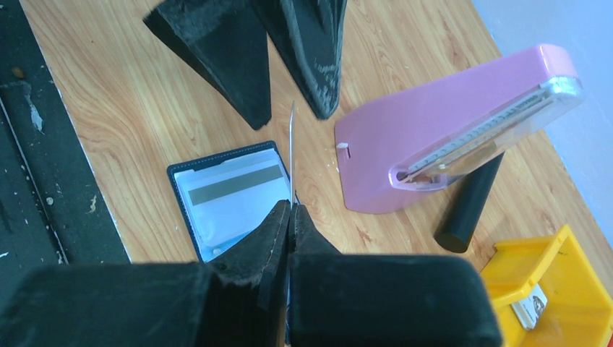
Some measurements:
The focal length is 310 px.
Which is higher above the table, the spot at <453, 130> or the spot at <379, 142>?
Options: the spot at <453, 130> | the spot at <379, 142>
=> the spot at <453, 130>
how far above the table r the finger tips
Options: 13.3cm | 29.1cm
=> 13.3cm
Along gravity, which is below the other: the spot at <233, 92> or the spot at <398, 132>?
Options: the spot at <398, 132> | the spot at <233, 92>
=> the spot at <398, 132>
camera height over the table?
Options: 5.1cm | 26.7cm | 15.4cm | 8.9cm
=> 26.7cm
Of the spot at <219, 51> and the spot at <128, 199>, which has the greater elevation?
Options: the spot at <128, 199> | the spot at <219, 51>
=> the spot at <219, 51>
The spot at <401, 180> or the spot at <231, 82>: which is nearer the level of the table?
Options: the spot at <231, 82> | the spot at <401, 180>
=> the spot at <401, 180>
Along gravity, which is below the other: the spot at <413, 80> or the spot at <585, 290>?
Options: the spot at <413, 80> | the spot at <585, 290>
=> the spot at <413, 80>
